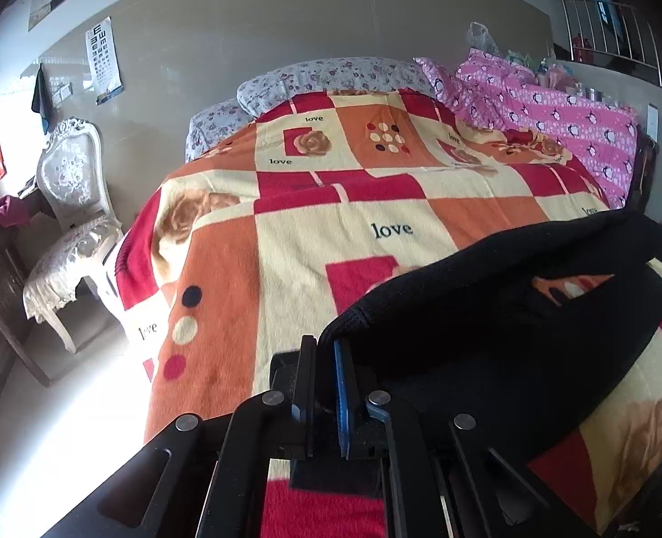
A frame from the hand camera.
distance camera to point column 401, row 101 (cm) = 86.7
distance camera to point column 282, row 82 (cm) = 88.4
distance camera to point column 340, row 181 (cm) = 60.4
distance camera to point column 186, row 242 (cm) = 47.3
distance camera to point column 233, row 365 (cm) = 23.5
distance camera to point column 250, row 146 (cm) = 73.0
